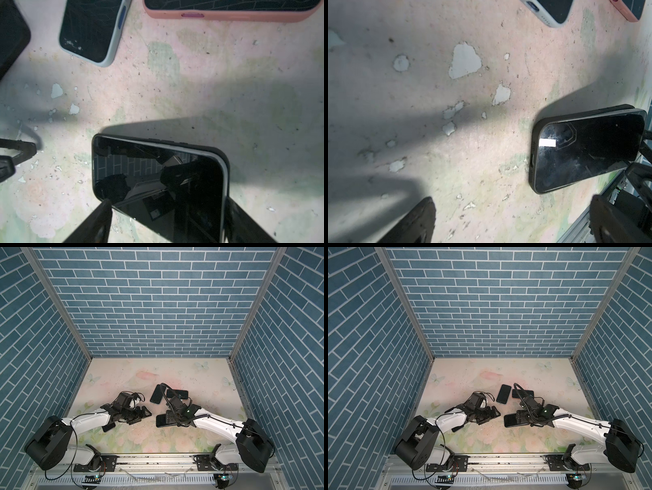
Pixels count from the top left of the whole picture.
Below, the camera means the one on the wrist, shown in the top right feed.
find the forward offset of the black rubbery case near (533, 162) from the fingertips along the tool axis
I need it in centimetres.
5.8 cm
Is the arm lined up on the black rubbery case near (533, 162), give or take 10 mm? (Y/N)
N
